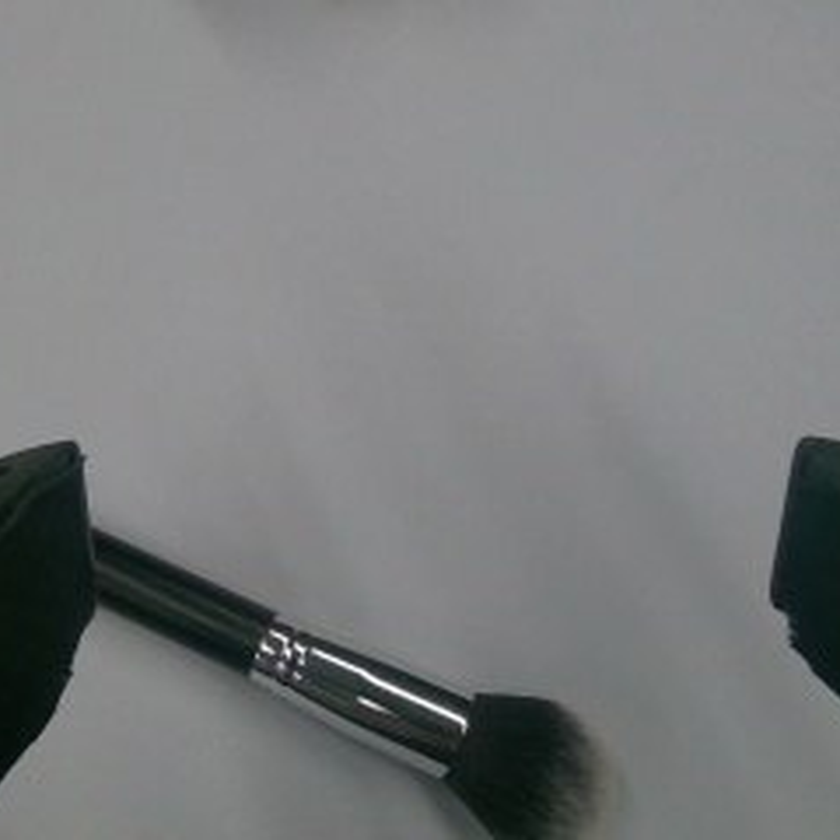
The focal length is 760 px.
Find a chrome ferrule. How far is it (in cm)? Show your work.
Position in the image: (376, 701)
Edge pixels: (260, 642), (460, 743)
Size in the image = √((460 − 260)² + (743 − 642)²) = 224 px
Physical size ≈ 5.0 cm
Depth = focal length × physical size / size in the image = 760 × 5.0 / 224 = 17.0 cm
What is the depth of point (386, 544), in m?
0.206
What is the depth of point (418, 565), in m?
0.204
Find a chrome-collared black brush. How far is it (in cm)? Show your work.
Position in the image: (505, 743)
Edge pixels: (159, 632), (592, 795)
Size in the image = √((592 − 159)² + (795 − 632)²) = 463 px
Physical size ≈ 10.4 cm
Depth = focal length × physical size / size in the image = 760 × 10.4 / 463 = 17.1 cm
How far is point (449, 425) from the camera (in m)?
0.221
